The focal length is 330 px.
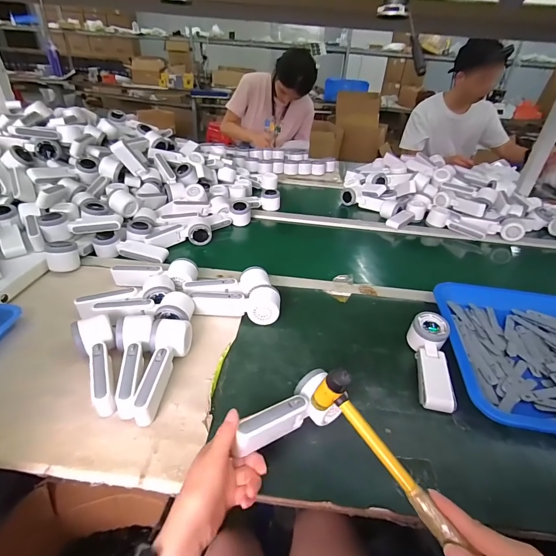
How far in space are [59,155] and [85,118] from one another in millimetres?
243

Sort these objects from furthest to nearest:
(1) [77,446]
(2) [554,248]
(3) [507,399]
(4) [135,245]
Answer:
(2) [554,248] > (4) [135,245] > (3) [507,399] > (1) [77,446]

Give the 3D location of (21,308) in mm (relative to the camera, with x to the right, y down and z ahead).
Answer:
(-454, 54, 590)

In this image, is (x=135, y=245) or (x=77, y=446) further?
(x=135, y=245)

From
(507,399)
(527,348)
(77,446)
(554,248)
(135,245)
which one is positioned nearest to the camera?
(77,446)

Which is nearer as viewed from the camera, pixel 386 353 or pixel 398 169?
pixel 386 353

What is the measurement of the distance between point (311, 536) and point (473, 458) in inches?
11.21

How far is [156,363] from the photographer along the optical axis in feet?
1.568

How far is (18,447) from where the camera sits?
0.418m

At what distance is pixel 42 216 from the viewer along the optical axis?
0.756 metres

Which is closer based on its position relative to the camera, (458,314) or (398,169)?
(458,314)

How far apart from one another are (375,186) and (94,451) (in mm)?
1040

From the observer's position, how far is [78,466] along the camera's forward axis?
0.402 m

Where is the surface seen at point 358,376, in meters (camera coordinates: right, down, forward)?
(0.130, 0.158, 0.536)

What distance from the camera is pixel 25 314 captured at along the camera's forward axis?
1.935ft

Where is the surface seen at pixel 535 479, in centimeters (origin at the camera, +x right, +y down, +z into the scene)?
(32.4, 25.4, 42.0)

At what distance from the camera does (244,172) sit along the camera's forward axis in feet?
3.998

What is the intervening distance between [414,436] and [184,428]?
0.310 meters

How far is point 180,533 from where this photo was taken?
302 millimetres

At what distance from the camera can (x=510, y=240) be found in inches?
38.18

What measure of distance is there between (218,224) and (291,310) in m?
0.396

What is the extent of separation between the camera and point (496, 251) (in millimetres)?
997

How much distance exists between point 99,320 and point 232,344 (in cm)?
21.3
